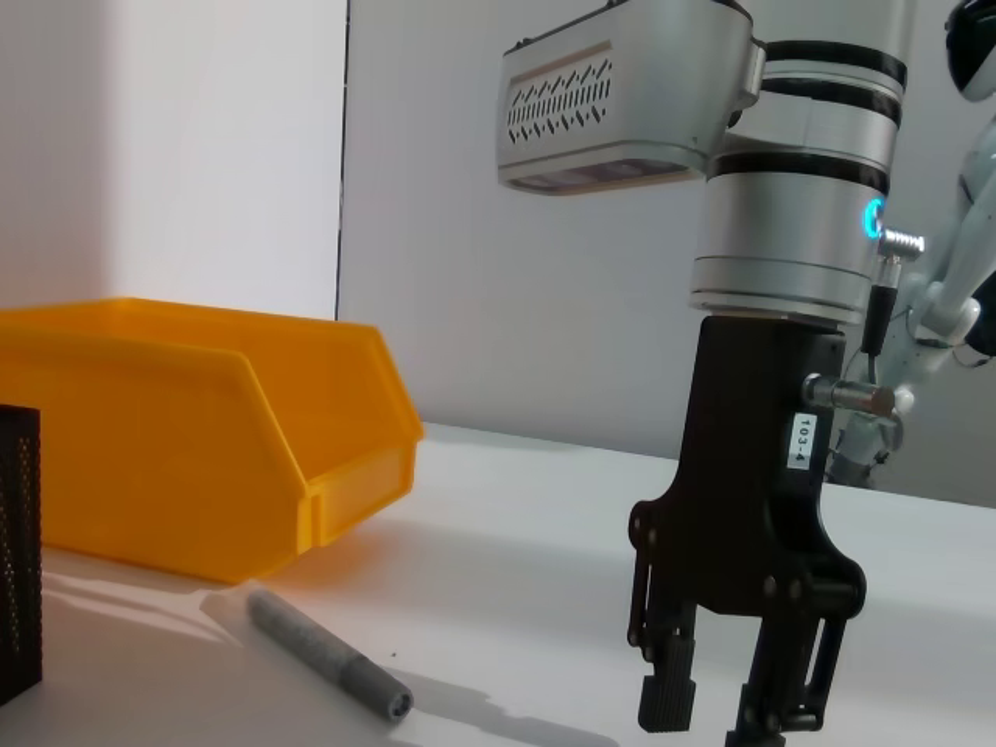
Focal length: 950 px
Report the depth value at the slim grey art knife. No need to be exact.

approximately 39 cm

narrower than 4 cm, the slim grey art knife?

yes

